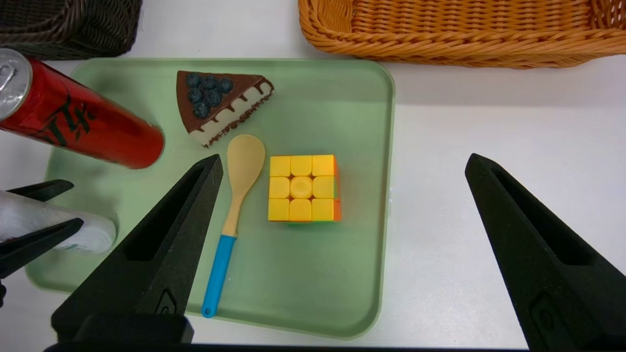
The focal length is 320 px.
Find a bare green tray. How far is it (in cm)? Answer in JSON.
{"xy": [303, 286], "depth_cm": 30.3}
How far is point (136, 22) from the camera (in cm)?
38.7
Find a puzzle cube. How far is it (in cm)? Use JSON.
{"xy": [305, 199], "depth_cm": 26.1}
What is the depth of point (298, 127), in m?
0.331
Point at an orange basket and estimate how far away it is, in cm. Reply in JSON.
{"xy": [475, 33], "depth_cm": 23.4}
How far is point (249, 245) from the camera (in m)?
0.318
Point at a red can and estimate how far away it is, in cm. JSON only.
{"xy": [55, 111], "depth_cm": 23.1}
